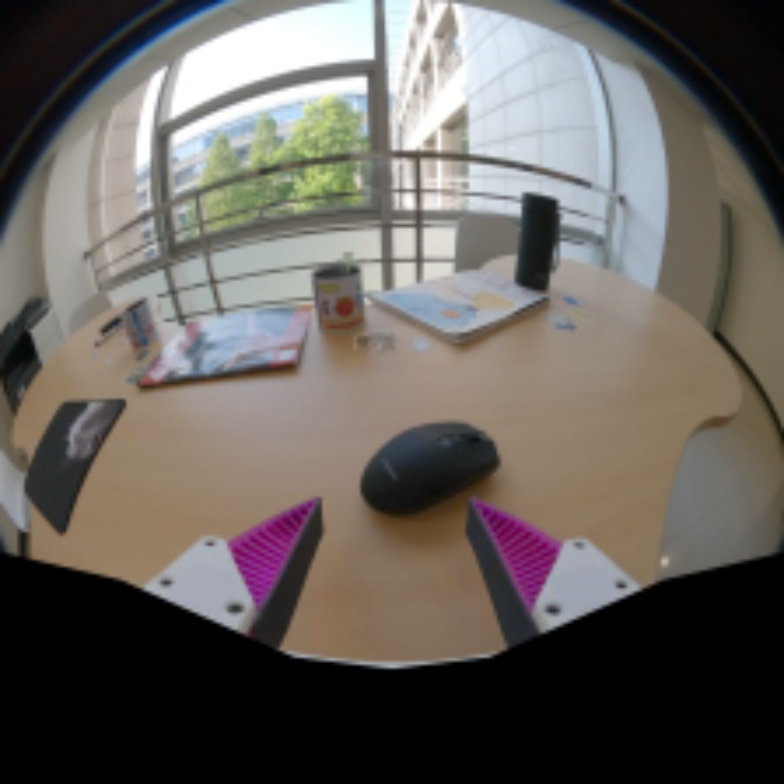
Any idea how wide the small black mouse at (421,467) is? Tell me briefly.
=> Close to 5.4 centimeters.
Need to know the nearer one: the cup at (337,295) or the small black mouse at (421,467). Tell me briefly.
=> The small black mouse is the nearer one.
